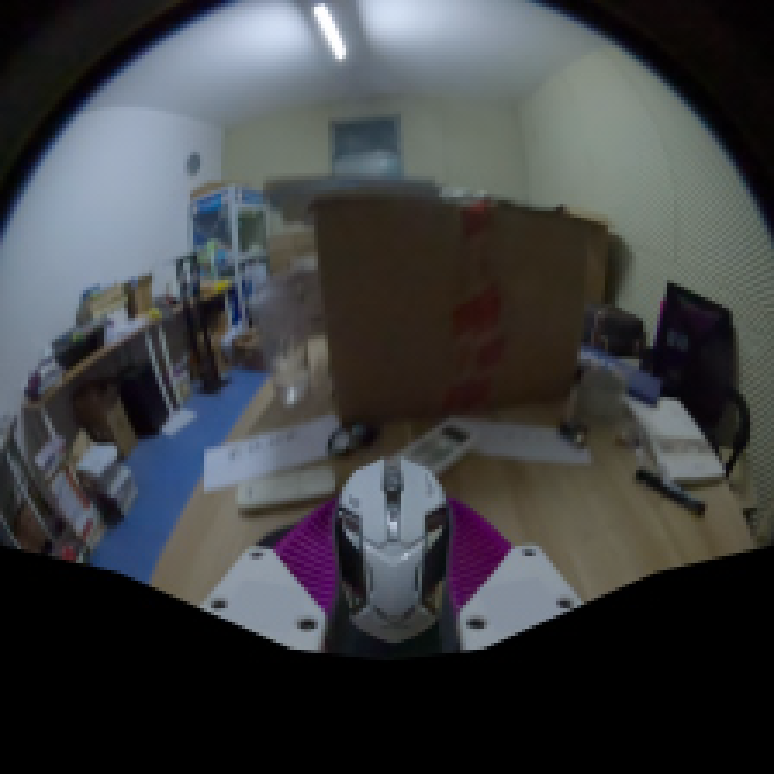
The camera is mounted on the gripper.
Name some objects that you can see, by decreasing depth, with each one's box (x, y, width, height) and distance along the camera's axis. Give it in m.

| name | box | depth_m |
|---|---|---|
| white display cabinet | [190, 183, 80, 145] | 2.551 |
| clear plastic container | [249, 276, 62, 132] | 0.445 |
| white paper sheet | [204, 415, 135, 76] | 0.411 |
| clear plastic container | [574, 366, 51, 56] | 0.403 |
| white paper sheet | [456, 418, 135, 48] | 0.389 |
| large cardboard box | [314, 194, 273, 228] | 0.376 |
| white remote control | [397, 418, 80, 59] | 0.369 |
| white remote control | [238, 466, 97, 45] | 0.326 |

